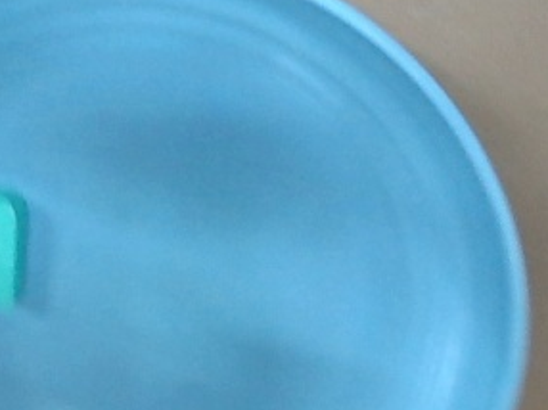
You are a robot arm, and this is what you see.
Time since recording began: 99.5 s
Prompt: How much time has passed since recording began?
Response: 99.5 s

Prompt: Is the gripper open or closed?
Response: Can't tell from this view

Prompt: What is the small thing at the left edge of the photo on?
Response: On a blue plate

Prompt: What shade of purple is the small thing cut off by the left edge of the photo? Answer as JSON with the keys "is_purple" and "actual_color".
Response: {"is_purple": false, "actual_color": "bright green"}

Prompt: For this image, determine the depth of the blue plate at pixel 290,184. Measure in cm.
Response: 19.2 cm.

